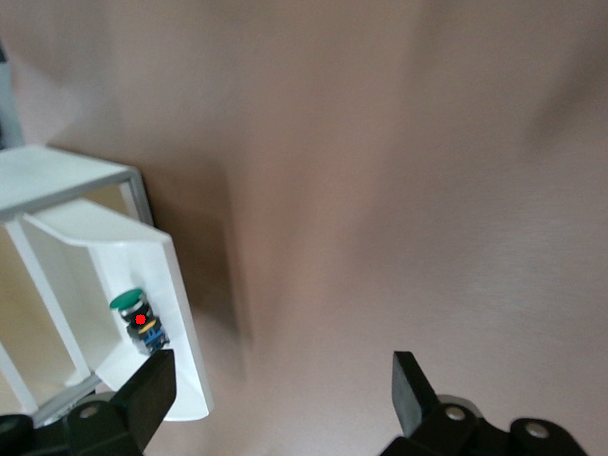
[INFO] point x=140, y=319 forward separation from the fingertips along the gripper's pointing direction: 26.3 cm
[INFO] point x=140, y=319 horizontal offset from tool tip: 18.7 cm left
